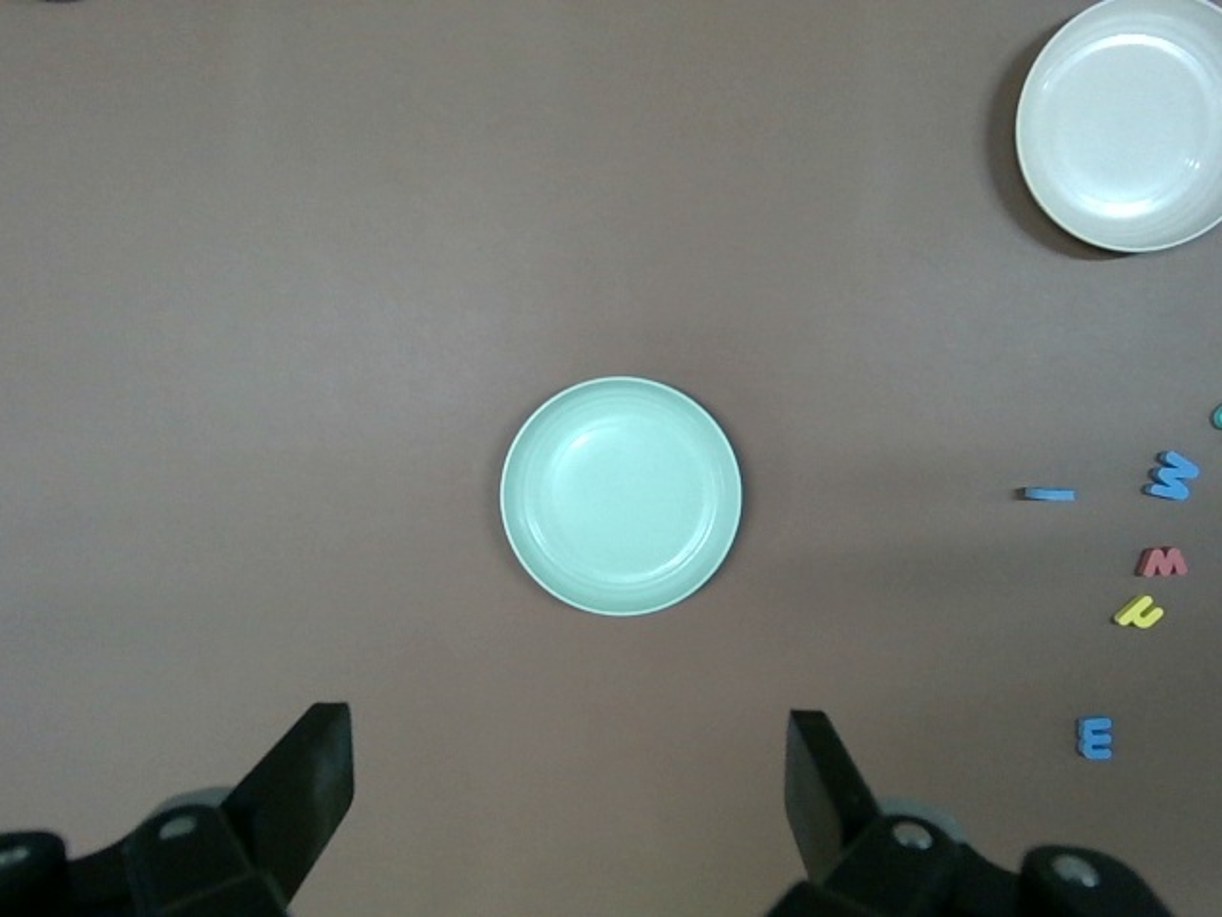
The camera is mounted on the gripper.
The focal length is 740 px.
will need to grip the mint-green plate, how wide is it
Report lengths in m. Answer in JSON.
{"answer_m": 0.199}
